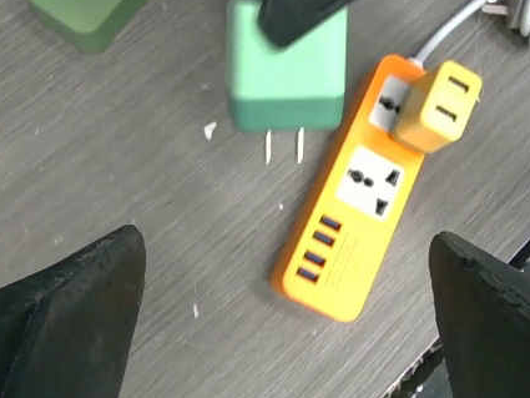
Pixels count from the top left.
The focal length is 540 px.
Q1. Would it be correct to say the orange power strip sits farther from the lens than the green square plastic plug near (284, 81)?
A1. yes

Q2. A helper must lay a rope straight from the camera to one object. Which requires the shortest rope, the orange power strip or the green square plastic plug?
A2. the green square plastic plug

